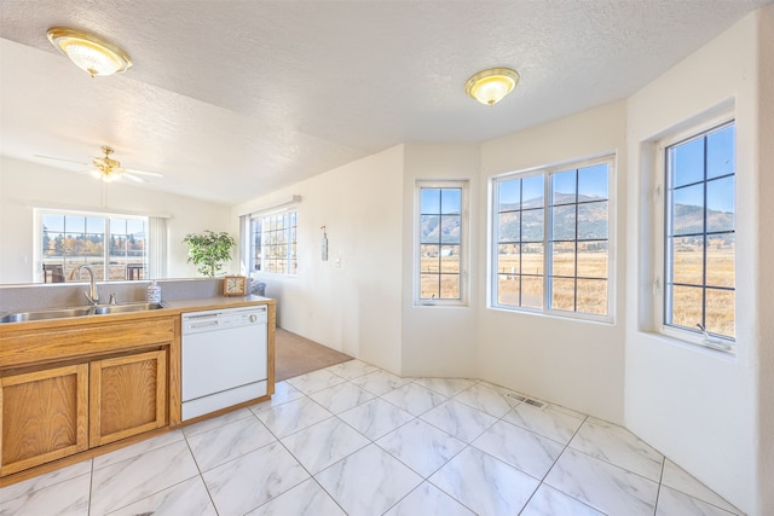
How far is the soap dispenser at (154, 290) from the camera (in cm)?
238.9
